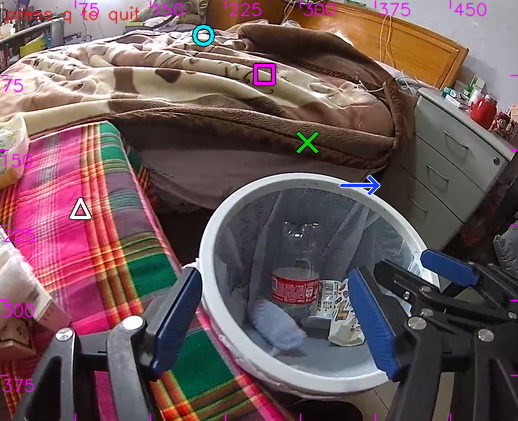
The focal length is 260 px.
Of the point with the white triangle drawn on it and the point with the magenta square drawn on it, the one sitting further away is the point with the magenta square drawn on it.
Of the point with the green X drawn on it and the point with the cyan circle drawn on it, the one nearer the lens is the point with the green X drawn on it.
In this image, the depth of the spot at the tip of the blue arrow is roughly 38 inches.
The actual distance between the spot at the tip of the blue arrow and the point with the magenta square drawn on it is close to 25 inches.
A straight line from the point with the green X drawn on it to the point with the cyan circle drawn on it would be 32 inches long.
